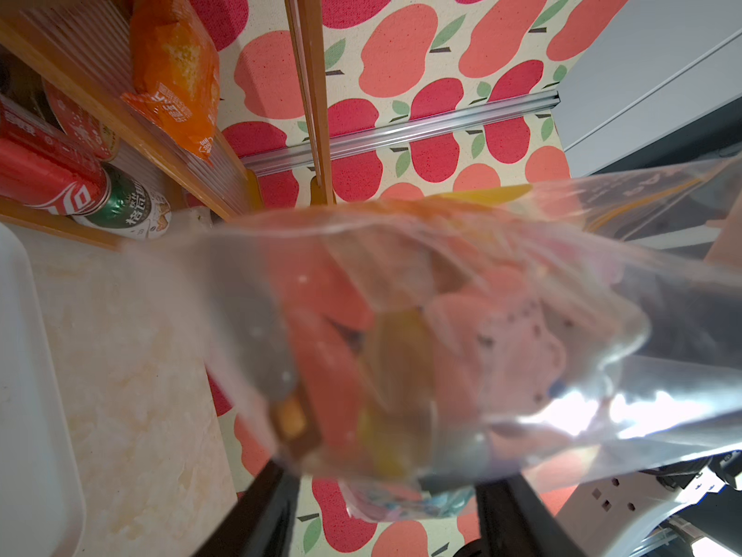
Where does the red can near (55, 169) lie vertically with respect to the gripper's line of approach, according to the wrist camera?

Up: 1.8 inches

What is the white tray near (12, 490)'s position relative to the fingertips, in the tool frame?

Left: 10.6 inches, down: 5.8 inches and forward: 2.9 inches

gripper pushed 20 inches where it points... still short of the red can near (55, 169)? Reply YES or NO.

NO

Lateral offset, tool tip to the red can near (55, 169)?

Left: 10.1 inches

